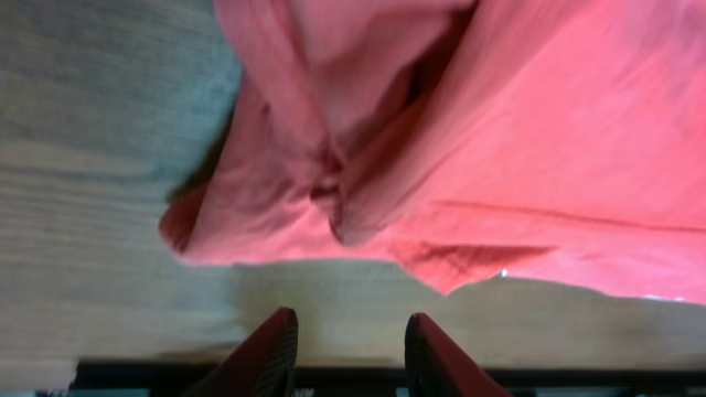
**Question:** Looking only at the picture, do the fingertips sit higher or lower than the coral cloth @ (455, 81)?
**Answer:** Lower.

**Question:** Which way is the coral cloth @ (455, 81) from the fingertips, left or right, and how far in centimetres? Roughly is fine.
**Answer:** Right: 3 cm.

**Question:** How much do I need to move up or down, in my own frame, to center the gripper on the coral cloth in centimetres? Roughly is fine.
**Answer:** Up: 6 cm.

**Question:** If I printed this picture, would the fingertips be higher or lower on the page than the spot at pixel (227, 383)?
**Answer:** Higher.

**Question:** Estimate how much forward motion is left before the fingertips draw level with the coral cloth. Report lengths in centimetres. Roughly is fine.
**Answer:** Around 5 cm.

